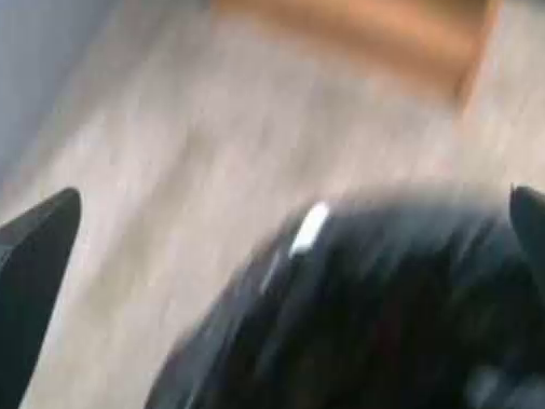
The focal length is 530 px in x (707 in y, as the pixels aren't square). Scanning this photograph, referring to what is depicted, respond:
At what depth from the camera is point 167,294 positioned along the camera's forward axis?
556mm

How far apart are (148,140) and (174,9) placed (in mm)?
248

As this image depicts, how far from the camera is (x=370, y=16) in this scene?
763mm

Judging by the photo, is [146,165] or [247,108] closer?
[146,165]

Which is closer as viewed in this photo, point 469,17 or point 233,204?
point 233,204

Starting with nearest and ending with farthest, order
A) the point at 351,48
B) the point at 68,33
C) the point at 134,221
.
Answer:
the point at 134,221
the point at 68,33
the point at 351,48

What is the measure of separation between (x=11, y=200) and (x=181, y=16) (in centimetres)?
36.4

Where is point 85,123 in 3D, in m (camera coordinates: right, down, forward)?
(-0.248, -0.080, 0.686)

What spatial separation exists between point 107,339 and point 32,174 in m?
0.211

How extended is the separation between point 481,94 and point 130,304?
568mm

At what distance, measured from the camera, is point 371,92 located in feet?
2.566

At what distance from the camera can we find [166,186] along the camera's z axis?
25.18 inches

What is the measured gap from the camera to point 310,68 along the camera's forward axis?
0.797 m

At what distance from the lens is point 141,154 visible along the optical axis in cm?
66.5

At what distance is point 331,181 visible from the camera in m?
0.672

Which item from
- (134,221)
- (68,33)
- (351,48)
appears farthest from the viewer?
(351,48)

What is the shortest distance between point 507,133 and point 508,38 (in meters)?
0.203

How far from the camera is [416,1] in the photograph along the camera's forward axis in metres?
0.792

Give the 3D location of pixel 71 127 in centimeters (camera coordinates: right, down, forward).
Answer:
(-26.5, -7.6, 68.1)

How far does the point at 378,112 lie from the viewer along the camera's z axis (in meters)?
0.758

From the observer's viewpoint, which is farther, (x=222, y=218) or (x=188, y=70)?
(x=188, y=70)

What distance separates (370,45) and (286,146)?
18.2cm

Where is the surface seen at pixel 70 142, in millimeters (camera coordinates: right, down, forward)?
(-260, -59, 665)
